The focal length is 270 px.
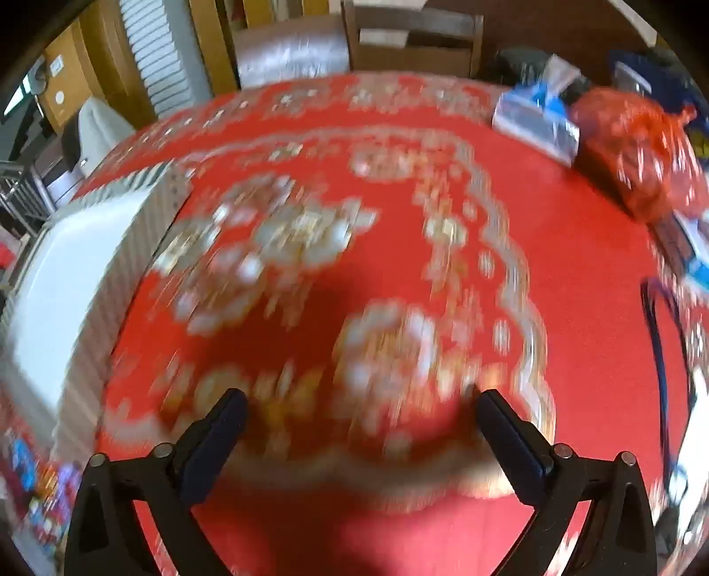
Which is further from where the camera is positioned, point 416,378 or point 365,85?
point 365,85

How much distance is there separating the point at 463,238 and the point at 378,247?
5.5 centimetres

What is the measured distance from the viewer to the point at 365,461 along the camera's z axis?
106 mm

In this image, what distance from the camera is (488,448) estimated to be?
0.105 metres

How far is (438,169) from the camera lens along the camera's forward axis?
0.617ft

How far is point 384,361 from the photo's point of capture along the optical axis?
4.93 inches

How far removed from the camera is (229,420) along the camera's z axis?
9.3 centimetres

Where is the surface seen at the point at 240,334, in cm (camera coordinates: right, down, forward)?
(-6.1, 1.1, 13.3)

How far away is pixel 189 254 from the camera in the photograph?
0.525ft

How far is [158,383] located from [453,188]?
23.3 centimetres

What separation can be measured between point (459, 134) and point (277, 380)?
0.888 ft

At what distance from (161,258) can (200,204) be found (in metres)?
0.056

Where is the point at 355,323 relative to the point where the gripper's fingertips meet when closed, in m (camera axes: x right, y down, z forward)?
(-0.002, -0.032, 0.005)

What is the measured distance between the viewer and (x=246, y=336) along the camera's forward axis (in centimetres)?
13.3

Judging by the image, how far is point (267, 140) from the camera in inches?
8.70

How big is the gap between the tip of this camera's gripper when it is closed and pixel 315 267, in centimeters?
7.0

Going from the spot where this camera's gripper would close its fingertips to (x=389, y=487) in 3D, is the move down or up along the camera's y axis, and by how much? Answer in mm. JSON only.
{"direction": "down", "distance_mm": 38}

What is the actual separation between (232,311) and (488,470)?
15.3 cm

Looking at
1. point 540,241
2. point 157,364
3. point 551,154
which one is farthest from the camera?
point 551,154

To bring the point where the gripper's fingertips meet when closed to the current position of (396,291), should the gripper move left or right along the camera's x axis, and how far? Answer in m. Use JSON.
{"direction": "right", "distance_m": 0.019}

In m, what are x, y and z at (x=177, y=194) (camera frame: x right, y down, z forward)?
(-0.147, -0.098, 0.172)

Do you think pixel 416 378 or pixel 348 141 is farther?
pixel 348 141

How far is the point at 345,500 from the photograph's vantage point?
99 millimetres

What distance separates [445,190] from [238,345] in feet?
0.557

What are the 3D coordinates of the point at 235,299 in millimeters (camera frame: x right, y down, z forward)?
(-68, -8, 143)

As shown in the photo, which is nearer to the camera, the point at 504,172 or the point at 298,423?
the point at 298,423

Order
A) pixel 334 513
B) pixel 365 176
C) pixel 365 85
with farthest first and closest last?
pixel 365 85, pixel 365 176, pixel 334 513
